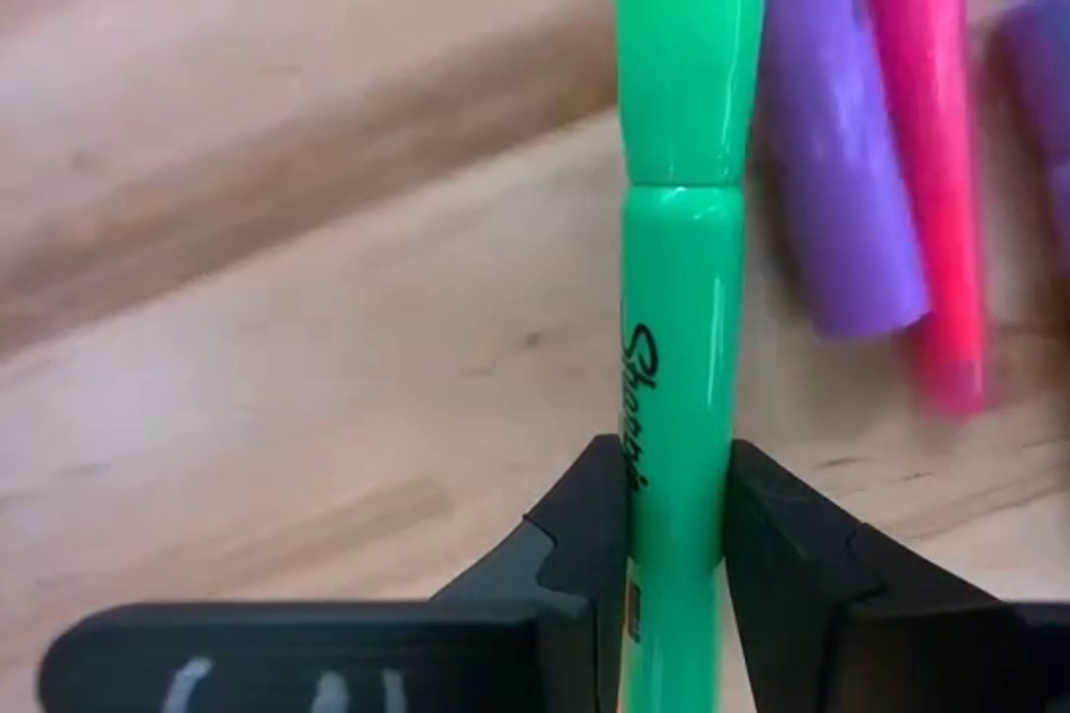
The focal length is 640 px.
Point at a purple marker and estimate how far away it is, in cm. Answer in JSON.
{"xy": [849, 216], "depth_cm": 9.6}
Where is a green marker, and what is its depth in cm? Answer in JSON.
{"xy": [686, 38], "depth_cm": 7.6}
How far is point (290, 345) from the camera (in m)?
0.117
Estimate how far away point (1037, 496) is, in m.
0.128
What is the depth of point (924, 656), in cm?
4.6
